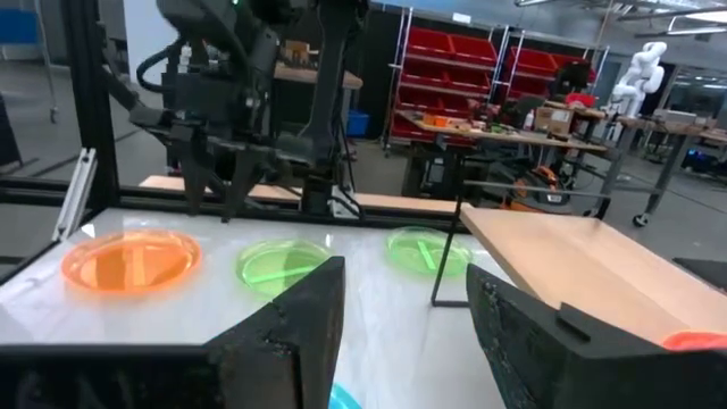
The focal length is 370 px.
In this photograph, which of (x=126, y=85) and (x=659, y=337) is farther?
(x=126, y=85)

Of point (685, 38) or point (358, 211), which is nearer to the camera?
point (358, 211)

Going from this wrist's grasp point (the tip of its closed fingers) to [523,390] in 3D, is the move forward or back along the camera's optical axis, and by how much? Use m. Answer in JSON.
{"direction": "back", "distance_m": 0.035}

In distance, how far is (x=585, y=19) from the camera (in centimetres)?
418.9

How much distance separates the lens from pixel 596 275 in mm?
324

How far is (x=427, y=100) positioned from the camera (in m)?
3.634

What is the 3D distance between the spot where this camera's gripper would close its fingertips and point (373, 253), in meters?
0.486

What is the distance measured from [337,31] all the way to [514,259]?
0.357 m

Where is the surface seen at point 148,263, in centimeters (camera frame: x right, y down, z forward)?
(-28.3, 7.5, 47.9)

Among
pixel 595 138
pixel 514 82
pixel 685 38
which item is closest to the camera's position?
pixel 595 138

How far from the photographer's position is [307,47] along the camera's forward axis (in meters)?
2.967

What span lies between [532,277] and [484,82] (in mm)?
3740

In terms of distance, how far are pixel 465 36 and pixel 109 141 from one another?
360.5 centimetres

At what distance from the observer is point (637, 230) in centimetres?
299.2

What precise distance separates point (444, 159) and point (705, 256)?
208.8 centimetres

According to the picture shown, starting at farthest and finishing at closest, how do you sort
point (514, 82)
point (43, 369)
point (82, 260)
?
point (514, 82) > point (82, 260) > point (43, 369)

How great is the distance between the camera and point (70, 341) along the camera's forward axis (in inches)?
13.89

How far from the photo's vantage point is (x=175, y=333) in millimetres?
381

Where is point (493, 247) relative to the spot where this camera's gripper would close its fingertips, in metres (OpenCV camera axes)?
(0.114, 0.021, 0.246)

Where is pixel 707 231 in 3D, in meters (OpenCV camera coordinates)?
(3.010, 0.223, 3.205)

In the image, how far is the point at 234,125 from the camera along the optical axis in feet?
1.113

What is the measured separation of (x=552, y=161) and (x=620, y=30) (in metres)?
2.274

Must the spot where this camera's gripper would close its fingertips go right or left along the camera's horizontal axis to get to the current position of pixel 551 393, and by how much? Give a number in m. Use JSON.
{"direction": "right", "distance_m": 0.022}

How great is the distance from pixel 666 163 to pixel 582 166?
0.624 meters

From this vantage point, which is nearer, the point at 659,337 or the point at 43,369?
the point at 43,369

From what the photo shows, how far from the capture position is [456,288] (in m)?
0.538

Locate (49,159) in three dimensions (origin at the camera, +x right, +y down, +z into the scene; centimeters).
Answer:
(-230.6, -33.8, 267.1)
